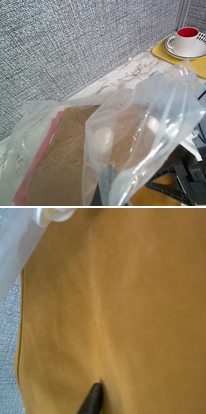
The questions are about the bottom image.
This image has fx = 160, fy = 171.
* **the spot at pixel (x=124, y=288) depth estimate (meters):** 0.08
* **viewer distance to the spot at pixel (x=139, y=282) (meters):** 0.07
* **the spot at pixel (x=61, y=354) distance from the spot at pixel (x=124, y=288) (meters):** 0.08
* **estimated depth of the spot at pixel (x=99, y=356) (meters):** 0.09
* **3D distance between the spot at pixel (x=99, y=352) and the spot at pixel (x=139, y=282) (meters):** 0.05
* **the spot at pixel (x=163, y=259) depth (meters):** 0.06
